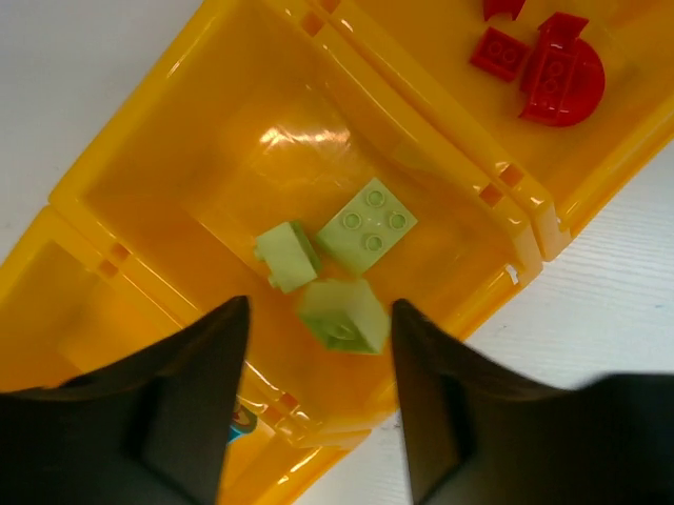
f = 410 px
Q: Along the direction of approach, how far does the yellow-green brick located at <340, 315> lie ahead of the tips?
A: 1.4 cm
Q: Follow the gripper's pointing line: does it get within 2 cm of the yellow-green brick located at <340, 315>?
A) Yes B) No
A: B
